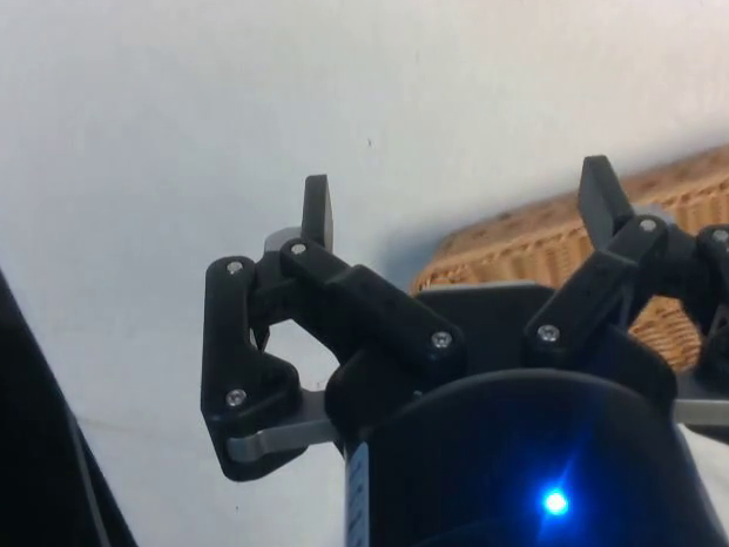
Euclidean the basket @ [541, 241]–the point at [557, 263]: 8.5 centimetres
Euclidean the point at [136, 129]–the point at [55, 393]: 28.8 centimetres
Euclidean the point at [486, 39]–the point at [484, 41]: 0.2 centimetres
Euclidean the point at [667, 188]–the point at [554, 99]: 9.7 centimetres
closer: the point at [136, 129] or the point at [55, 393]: the point at [136, 129]
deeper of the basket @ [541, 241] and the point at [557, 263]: the point at [557, 263]
